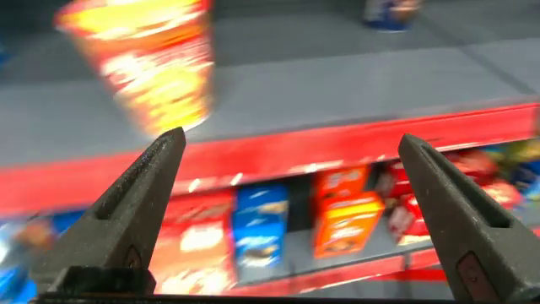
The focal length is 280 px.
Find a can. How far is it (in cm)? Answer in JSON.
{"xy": [389, 13], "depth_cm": 39.6}
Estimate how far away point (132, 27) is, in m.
0.191
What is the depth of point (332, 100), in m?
0.301
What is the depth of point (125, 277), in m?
0.068
